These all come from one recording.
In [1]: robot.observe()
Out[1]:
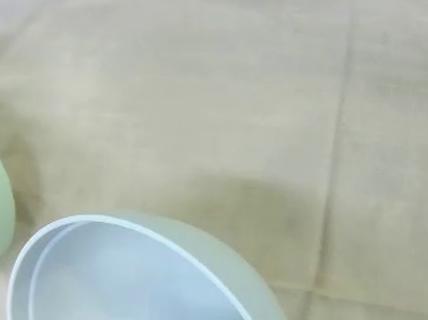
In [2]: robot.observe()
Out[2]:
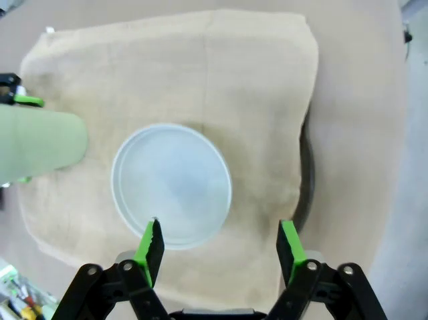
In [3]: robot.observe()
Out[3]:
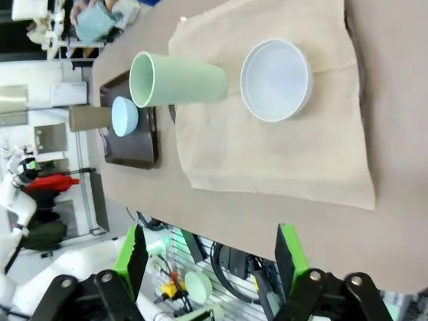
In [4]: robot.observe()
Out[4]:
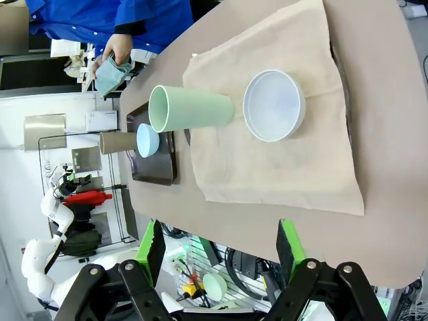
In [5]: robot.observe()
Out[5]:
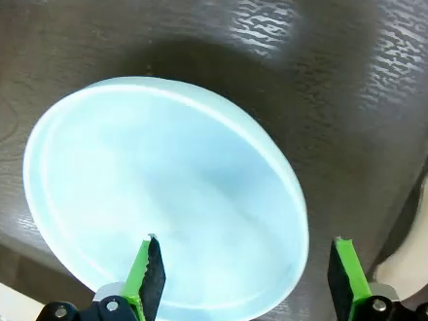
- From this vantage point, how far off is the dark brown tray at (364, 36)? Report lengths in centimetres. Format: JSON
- {"estimate_cm": 12.6}
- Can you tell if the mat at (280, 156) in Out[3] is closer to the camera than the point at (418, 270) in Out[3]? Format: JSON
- {"estimate": false}
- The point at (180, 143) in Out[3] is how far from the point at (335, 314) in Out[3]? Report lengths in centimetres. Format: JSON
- {"estimate_cm": 52.8}
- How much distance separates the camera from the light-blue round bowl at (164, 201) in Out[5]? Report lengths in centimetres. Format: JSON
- {"estimate_cm": 14.0}
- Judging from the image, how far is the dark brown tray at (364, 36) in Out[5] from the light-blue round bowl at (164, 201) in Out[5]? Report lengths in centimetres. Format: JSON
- {"estimate_cm": 10.4}
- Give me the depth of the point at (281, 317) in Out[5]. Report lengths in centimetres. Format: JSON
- {"estimate_cm": 22.4}
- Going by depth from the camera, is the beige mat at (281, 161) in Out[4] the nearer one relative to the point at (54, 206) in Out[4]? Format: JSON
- {"estimate": true}
